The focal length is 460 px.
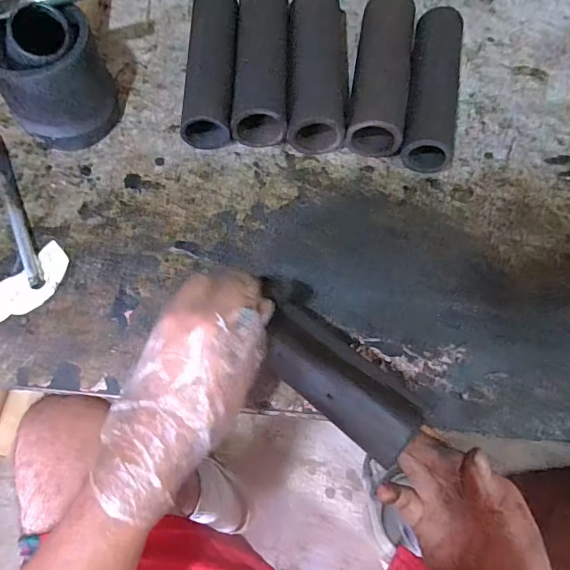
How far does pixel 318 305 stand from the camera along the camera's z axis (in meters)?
0.449

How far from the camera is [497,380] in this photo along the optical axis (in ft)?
1.433

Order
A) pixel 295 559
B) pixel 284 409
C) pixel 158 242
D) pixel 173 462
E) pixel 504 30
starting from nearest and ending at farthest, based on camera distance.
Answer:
pixel 173 462, pixel 284 409, pixel 158 242, pixel 504 30, pixel 295 559

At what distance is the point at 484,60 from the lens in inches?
21.97

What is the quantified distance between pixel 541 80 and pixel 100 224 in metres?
0.519

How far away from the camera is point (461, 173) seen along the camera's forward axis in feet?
1.669

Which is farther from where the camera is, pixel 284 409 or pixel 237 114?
pixel 237 114

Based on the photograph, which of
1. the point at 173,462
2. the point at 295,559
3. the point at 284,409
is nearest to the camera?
the point at 173,462

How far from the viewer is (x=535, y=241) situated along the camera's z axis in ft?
1.590

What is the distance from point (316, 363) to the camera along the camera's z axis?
35.5 cm

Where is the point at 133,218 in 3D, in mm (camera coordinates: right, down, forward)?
(-155, -69, 468)

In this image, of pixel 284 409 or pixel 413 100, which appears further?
pixel 413 100

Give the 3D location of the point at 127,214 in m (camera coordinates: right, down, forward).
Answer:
(-0.163, -0.072, 0.469)

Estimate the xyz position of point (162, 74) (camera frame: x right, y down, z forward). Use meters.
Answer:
(-0.142, -0.244, 0.535)

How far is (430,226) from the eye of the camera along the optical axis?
0.484 meters

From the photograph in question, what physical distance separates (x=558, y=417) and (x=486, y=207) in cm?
21.6

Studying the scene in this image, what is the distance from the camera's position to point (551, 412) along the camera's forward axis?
430 millimetres

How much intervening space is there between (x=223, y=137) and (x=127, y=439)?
326mm

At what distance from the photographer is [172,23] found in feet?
1.841

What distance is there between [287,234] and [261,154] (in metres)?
0.099

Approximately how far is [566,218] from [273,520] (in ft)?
2.379

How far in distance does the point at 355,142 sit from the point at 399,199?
0.246 ft

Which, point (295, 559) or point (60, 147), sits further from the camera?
point (295, 559)
